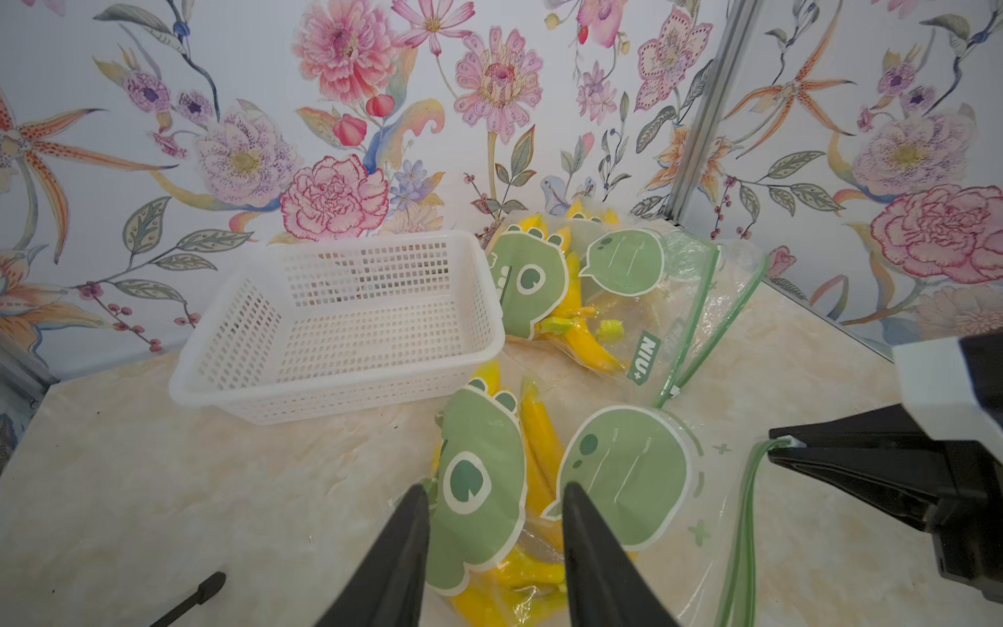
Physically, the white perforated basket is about 351 mm in length.
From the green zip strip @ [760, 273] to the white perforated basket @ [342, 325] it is 622 mm.
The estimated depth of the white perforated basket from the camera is 555 mm.
